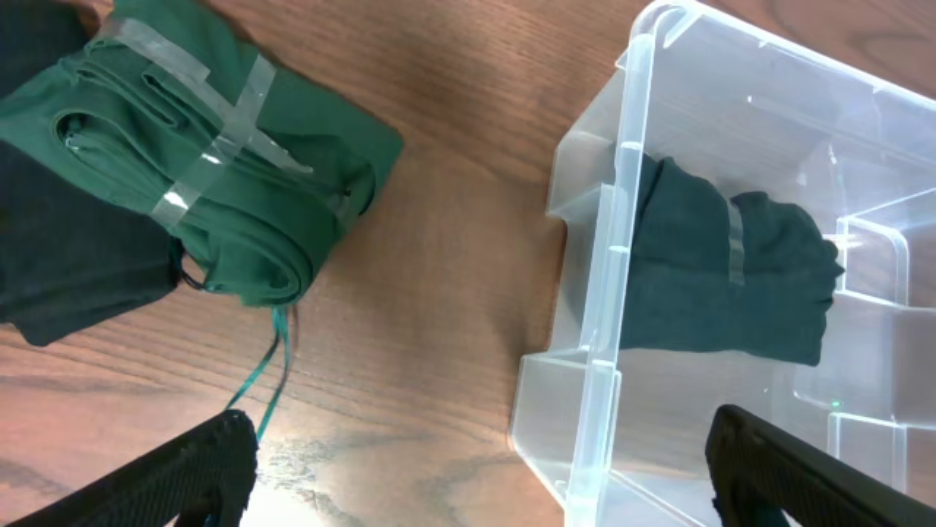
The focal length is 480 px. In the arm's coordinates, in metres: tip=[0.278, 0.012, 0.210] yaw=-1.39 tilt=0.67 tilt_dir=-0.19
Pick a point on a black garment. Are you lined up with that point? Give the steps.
Black garment: at (89, 255)
Going straight down, the gripper lands at: (375, 369)
Gap right in the picture ≈ -0.152 m
Gap up in the picture ≈ 0.060 m
Picture right, in the arm's axes = (cos(yaw), sin(yaw)) = (cos(-1.39), sin(-1.39)) = (0.180, -0.984)
Picture up, in the arm's axes = (-sin(yaw), cos(yaw)) = (0.984, 0.180)
Move = gap right × picture right + gap up × picture up = -0.152 × (0.180, -0.984) + 0.060 × (0.984, 0.180) = (0.032, 0.160) m
New position = tip + move = (0.278, 0.012) + (0.032, 0.160) = (0.310, 0.172) m
Distance to move = √(0.032² + 0.160²) = 0.163 m
Lined up (within 0.02 m)? 0.163 ≥ 0.02, so no
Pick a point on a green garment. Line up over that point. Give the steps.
Green garment: at (106, 117)
Going straight down, the gripper lands at: (375, 369)
Gap right in the picture ≈ -0.132 m
Gap up in the picture ≈ 0.117 m
Picture right, in the arm's axes = (cos(yaw), sin(yaw)) = (cos(-1.39), sin(-1.39)) = (0.180, -0.984)
Picture up, in the arm's axes = (-sin(yaw), cos(yaw)) = (0.984, 0.180)
Move = gap right × picture right + gap up × picture up = -0.132 × (0.180, -0.984) + 0.117 × (0.984, 0.180) = (0.091, 0.151) m
New position = tip + move = (0.278, 0.012) + (0.091, 0.151) = (0.369, 0.163) m
Distance to move = √(0.091² + 0.151²) = 0.176 m
Lined up before the move (within 0.02 m)? 0.176 ≥ 0.02, so no
